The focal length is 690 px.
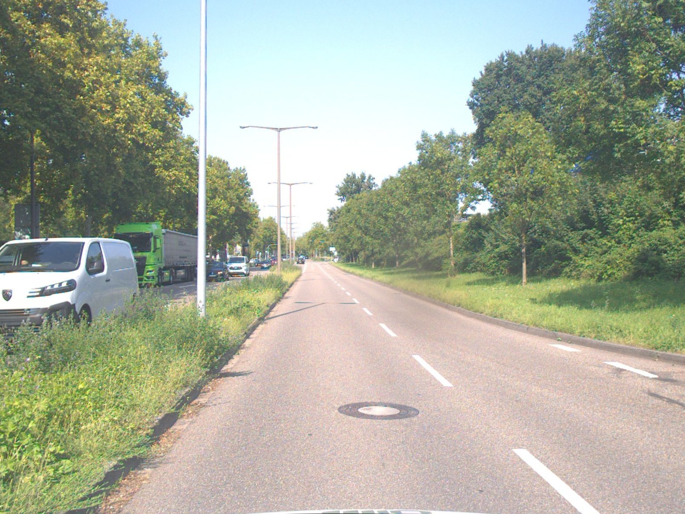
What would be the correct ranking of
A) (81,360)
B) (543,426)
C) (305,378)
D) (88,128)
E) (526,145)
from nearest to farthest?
(543,426) < (81,360) < (305,378) < (88,128) < (526,145)

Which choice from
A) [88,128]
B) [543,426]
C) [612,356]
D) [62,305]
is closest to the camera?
[543,426]

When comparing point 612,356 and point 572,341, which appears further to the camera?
point 572,341

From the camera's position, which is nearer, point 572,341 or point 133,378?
point 133,378

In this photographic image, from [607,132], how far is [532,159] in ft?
42.9

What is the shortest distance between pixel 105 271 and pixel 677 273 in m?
18.9

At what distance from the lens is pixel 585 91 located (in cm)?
1573

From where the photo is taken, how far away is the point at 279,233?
1850 inches

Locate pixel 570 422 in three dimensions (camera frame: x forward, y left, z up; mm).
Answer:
(7109, -2333, -1613)

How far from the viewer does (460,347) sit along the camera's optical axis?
13574mm

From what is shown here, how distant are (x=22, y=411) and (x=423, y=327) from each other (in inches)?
539

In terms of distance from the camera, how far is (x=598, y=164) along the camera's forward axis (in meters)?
16.4

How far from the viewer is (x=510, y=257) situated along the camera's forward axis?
38493 mm

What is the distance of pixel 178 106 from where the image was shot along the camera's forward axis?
146ft

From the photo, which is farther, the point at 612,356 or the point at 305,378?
the point at 612,356

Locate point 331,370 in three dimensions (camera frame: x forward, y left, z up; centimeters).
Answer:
(1021, 16, -159)

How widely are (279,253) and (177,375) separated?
39729 mm

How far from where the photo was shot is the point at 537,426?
22.8 feet

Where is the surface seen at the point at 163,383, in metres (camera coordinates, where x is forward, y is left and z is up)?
(6.94, 1.80, -1.21)

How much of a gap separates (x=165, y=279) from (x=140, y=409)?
127 ft

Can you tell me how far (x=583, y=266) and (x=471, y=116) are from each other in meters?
20.4

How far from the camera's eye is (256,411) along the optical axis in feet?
24.3

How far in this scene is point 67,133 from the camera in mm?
31006
